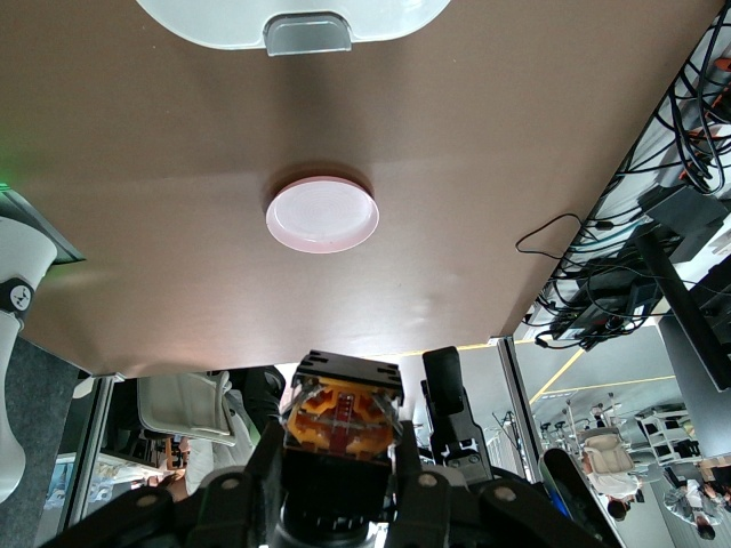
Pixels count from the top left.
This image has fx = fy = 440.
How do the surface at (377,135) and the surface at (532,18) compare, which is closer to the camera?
surface at (532,18)

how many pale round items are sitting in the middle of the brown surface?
One

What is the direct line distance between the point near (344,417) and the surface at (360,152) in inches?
21.8

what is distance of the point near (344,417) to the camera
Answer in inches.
5.5

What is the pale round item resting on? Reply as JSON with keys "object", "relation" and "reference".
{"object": "pale round item", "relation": "on", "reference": "brown tabletop"}

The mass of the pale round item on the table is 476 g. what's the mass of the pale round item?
The pale round item has a mass of 476 g.

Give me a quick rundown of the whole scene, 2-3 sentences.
The view looks upside down, with a brown tabletop holding a pale round item and white equipment at its edges. A black gripper with an orange interior section is at the bottom, and a tangle of black cables and dark devices is on the right. Chairs and people are visible in the room behind.

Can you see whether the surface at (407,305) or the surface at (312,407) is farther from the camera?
surface at (407,305)

